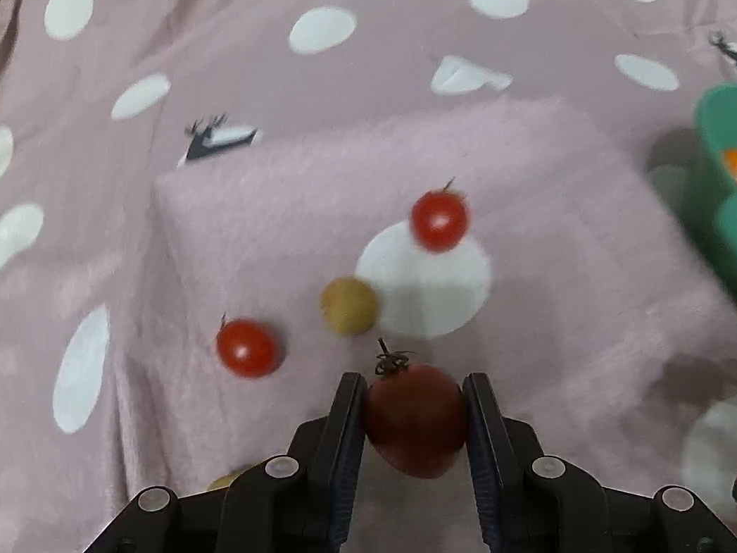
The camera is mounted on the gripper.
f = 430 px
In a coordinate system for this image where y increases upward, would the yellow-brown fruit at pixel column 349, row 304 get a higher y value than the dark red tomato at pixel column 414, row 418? yes
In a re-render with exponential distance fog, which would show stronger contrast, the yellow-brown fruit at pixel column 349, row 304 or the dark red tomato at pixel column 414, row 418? the dark red tomato
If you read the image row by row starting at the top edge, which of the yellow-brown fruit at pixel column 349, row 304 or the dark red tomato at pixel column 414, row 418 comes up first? the yellow-brown fruit
